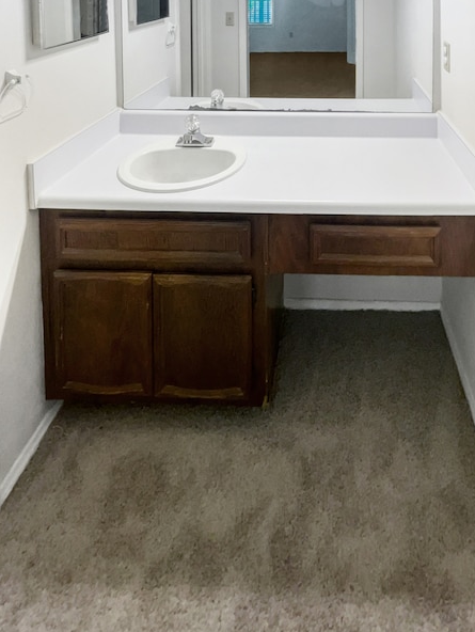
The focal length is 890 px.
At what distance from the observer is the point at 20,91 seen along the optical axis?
236 centimetres

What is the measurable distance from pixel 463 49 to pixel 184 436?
1489 millimetres

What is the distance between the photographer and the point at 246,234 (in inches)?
101

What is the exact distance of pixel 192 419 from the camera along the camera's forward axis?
2.82 m

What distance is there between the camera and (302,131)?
3.40 metres

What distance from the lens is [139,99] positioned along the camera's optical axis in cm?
344

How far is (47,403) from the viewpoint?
9.15 ft

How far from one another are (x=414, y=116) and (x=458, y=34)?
0.49 m

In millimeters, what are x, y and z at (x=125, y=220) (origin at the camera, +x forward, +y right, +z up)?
(2597, -330, 281)

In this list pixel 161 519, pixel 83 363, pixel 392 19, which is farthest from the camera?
pixel 392 19

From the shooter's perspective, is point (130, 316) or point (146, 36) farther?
point (146, 36)

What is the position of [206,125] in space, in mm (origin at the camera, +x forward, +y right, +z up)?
(3453, -122, 748)

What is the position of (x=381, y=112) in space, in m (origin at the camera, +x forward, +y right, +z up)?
(3.37, 0.55, 0.78)

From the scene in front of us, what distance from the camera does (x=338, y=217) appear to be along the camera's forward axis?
2551 millimetres

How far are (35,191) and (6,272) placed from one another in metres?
0.29

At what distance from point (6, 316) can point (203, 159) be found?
1050mm

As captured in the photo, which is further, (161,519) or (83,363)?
(83,363)

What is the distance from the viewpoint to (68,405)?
9.55ft

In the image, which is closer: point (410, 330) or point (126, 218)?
point (126, 218)

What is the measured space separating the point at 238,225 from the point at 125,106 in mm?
1133

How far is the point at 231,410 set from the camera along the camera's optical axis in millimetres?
2877

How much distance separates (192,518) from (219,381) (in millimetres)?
540

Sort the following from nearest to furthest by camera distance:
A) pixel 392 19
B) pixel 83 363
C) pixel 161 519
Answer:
pixel 161 519, pixel 83 363, pixel 392 19
